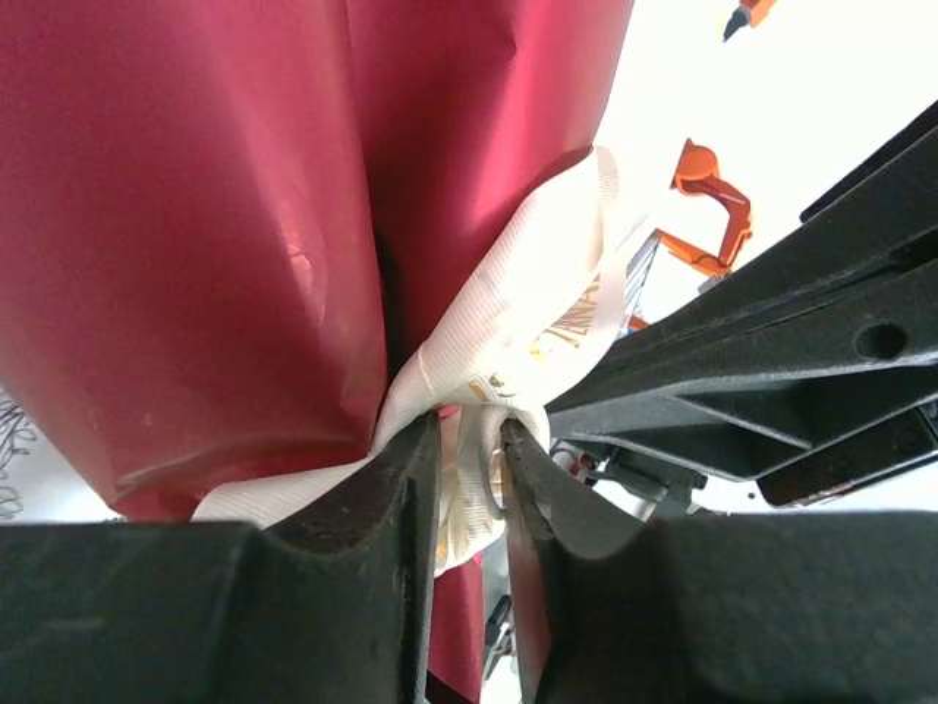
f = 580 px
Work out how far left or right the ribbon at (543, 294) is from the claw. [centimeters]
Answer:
right by 1.5
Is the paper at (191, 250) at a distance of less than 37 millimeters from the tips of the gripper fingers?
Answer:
Nope.
